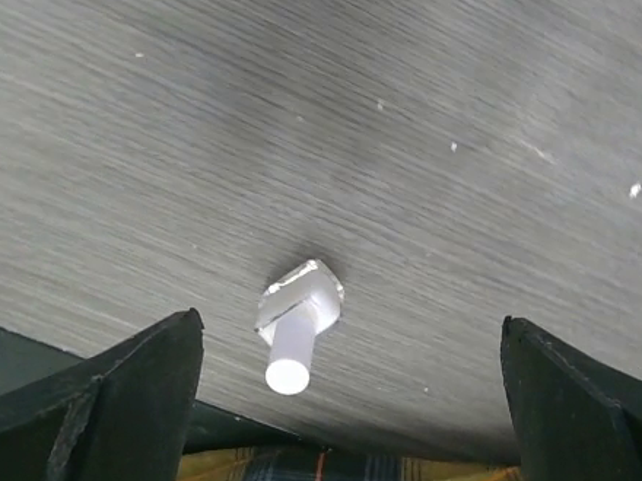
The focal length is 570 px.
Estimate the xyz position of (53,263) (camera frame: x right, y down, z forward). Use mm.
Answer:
(-120, 10, 265)

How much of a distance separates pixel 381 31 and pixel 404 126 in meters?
0.04

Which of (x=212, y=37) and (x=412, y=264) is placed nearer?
(x=212, y=37)

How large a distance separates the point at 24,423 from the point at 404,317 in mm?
203

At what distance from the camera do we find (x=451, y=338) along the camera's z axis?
26.8 centimetres

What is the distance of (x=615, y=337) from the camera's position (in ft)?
0.86

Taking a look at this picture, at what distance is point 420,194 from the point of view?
0.786 feet

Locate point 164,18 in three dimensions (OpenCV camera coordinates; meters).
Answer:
(-0.058, -0.082, 0.218)

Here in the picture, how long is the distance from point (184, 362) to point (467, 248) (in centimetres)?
15.0

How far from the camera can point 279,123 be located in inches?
9.11

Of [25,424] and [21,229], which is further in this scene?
[21,229]

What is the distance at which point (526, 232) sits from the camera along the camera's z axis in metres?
0.24

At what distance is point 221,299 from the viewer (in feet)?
0.88

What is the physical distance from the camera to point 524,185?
0.772ft

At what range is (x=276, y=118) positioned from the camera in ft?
0.76

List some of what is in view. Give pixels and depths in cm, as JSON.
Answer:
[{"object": "table", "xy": [295, 322], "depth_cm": 22.2}]

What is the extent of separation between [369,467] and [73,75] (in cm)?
21.5

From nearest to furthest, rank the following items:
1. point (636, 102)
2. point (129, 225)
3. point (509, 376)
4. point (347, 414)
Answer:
point (509, 376) → point (636, 102) → point (129, 225) → point (347, 414)
